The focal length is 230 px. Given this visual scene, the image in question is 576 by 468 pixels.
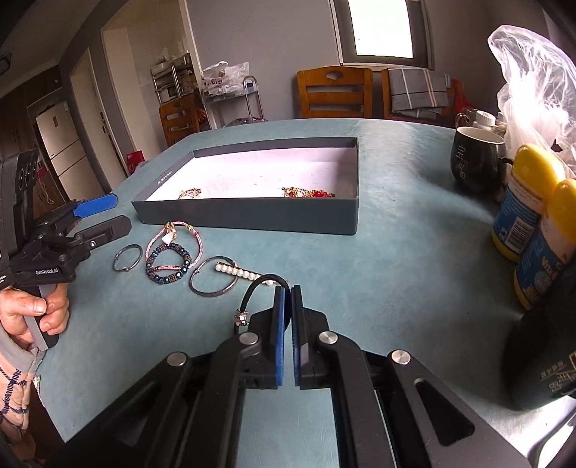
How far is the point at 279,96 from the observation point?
4.029 ft

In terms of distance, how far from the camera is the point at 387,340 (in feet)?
0.435

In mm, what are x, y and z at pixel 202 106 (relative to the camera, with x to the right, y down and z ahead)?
(-648, -979, 1481)

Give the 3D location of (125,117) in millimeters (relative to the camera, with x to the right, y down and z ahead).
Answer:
(-1666, -1209, 1693)

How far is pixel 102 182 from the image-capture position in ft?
8.311

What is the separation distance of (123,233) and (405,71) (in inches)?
47.26

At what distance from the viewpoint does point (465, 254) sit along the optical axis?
0.557ft

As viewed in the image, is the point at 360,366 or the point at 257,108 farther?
the point at 257,108

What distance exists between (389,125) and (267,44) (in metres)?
1.067

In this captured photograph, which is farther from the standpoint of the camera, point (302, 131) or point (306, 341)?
point (302, 131)

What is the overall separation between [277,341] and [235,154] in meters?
0.357

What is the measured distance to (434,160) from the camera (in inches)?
12.49

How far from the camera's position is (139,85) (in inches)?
66.93

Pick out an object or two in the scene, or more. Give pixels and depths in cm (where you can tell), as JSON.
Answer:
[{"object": "clear plastic bag", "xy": [538, 86]}, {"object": "black cord bracelet", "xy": [261, 287]}, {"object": "dark bangle", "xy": [213, 278]}, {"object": "pearl hairpin", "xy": [235, 271], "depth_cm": 19.5}]

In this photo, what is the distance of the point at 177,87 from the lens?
189.2cm

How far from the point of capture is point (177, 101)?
138.9 centimetres

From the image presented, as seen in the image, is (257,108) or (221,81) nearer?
(221,81)

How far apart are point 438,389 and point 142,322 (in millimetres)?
218
